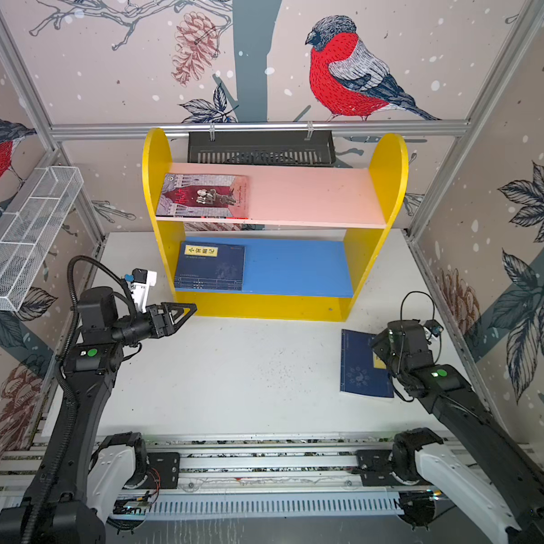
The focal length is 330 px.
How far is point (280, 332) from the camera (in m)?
0.97
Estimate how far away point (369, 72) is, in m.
0.86
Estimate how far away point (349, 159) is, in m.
1.04
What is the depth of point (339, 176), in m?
0.79
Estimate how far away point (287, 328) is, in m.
0.98
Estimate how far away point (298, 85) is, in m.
0.89
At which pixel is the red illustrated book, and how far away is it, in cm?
(183, 195), 73.3 cm
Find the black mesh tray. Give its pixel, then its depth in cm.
(229, 148), 97.4 cm
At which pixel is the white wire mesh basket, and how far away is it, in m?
(9, 274), 0.722 m
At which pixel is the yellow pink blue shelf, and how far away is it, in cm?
(310, 234), 121.4 cm
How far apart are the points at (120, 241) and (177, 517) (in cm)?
87.6
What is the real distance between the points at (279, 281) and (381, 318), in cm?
36.0
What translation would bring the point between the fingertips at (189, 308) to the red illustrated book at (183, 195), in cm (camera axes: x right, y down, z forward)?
-1.3, -25.2, -0.2
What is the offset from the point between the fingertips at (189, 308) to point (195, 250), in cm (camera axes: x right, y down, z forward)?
-1.4, -13.8, 20.4
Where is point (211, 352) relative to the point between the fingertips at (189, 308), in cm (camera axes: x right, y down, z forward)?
3.3, 15.2, 19.5
